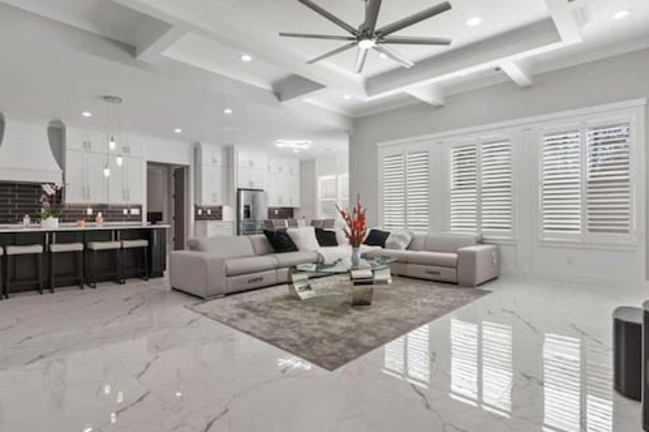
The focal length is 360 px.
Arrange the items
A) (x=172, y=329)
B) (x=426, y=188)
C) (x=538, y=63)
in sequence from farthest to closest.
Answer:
1. (x=426, y=188)
2. (x=538, y=63)
3. (x=172, y=329)

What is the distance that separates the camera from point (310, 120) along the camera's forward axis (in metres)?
7.01

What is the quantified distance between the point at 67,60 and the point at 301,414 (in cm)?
465

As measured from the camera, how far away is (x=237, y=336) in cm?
311

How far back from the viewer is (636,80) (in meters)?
4.58

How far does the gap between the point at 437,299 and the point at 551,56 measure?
382cm

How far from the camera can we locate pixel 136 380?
229cm

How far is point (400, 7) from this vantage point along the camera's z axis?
372 centimetres

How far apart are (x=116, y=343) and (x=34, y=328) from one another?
44.3 inches

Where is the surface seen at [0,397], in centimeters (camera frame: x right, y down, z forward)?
(-189, 106, 211)

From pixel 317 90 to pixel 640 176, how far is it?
4.59 metres

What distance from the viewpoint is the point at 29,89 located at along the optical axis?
5.19 meters

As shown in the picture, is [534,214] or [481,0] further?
[534,214]

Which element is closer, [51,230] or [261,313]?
[261,313]

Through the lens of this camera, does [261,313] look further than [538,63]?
No

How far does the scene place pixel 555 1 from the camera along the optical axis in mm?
3310

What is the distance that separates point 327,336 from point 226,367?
0.91m

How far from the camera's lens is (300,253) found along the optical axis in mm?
5689

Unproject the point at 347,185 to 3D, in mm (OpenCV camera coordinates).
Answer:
(675, -849, 10286)

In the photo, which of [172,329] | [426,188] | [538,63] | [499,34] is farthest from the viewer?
[426,188]

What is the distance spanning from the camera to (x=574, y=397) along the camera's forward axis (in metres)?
1.96

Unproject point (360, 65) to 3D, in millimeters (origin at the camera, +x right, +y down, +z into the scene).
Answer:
(407, -1663, 4014)

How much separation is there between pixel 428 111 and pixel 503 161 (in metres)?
1.74
